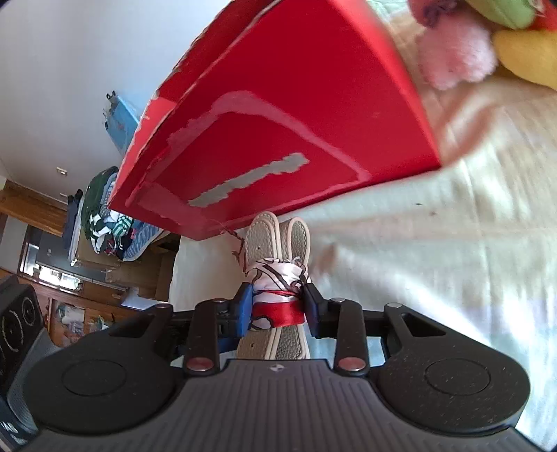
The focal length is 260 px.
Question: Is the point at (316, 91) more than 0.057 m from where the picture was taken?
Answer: Yes.

